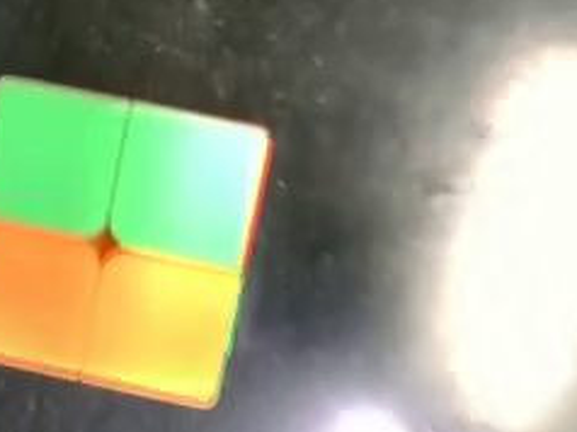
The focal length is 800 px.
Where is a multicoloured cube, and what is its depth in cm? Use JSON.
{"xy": [122, 183], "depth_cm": 14.8}
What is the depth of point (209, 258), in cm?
14.9
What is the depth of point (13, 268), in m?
0.151
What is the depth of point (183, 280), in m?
0.151
